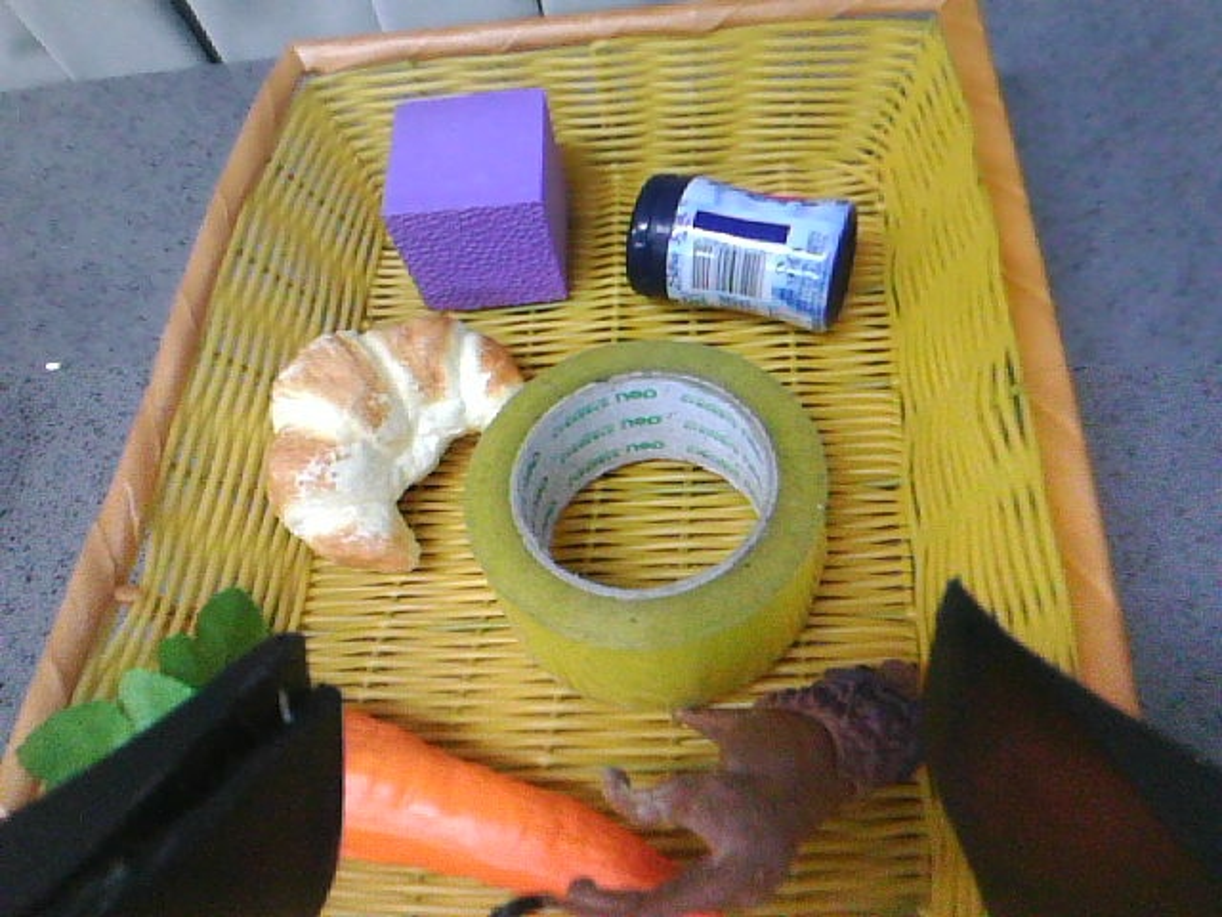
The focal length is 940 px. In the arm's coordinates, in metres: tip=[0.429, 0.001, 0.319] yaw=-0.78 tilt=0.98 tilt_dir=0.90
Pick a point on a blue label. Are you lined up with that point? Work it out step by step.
Blue label: pixel (745, 251)
Spot straight below the gripper: (726, 894)
Error right in the image ≈ 0.025 m
Error up in the image ≈ 0.202 m
Image right, in the arm's axes = (cos(yaw), sin(yaw)) = (cos(-0.78), sin(-0.78)) = (0.711, -0.703)
Image up, in the arm's axes = (-sin(yaw), cos(yaw)) = (0.703, 0.711)
Move = error right × image right + error up × image up = 0.025 × (0.711, -0.703) + 0.202 × (0.703, 0.711) = (0.160, 0.126) m
New position = tip + move = (0.429, 0.001) + (0.160, 0.126) = (0.589, 0.127) m
Distance to move = √(0.160² + 0.126²) = 0.204 m
Lined up (within 0.02 m)? 0.204 ≥ 0.02, so no
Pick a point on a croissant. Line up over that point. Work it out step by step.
Croissant: pixel (373, 461)
Spot straight below the gripper: (726, 894)
Error right in the image ≈ -0.110 m
Error up in the image ≈ 0.139 m
Image right, in the arm's axes = (cos(yaw), sin(yaw)) = (cos(-0.78), sin(-0.78)) = (0.711, -0.703)
Image up, in the arm's axes = (-sin(yaw), cos(yaw)) = (0.703, 0.711)
Move = error right × image right + error up × image up = -0.110 × (0.711, -0.703) + 0.139 × (0.703, 0.711) = (0.020, 0.176) m
New position = tip + move = (0.429, 0.001) + (0.020, 0.176) = (0.449, 0.177) m
Distance to move = √(0.020² + 0.176²) = 0.177 m
Lined up before the move (within 0.02 m)? 0.177 ≥ 0.02, so no
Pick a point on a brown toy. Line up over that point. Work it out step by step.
Brown toy: pixel (783, 784)
Spot straight below the gripper: (726, 894)
Error right in the image ≈ 0.016 m
Error up in the image ≈ 0.025 m
Image right, in the arm's axes = (cos(yaw), sin(yaw)) = (cos(-0.78), sin(-0.78)) = (0.711, -0.703)
Image up, in the arm's axes = (-sin(yaw), cos(yaw)) = (0.703, 0.711)
Move = error right × image right + error up × image up = 0.016 × (0.711, -0.703) + 0.025 × (0.703, 0.711) = (0.029, 0.007) m
New position = tip + move = (0.429, 0.001) + (0.029, 0.007) = (0.458, 0.008) m
Distance to move = √(0.029² + 0.007²) = 0.030 m
Lined up before the move (within 0.02 m)? 0.030 ≥ 0.02, so no
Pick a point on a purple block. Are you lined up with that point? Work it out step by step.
Purple block: pixel (474, 197)
Spot straight below the gripper: (726, 894)
Error right in the image ≈ -0.067 m
Error up in the image ≈ 0.222 m
Image right, in the arm's axes = (cos(yaw), sin(yaw)) = (cos(-0.78), sin(-0.78)) = (0.711, -0.703)
Image up, in the arm's axes = (-sin(yaw), cos(yaw)) = (0.703, 0.711)
Move = error right × image right + error up × image up = -0.067 × (0.711, -0.703) + 0.222 × (0.703, 0.711) = (0.108, 0.205) m
New position = tip + move = (0.429, 0.001) + (0.108, 0.205) = (0.537, 0.206) m
Distance to move = √(0.108² + 0.205²) = 0.232 m
Lined up (within 0.02 m)? 0.232 ≥ 0.02, so no
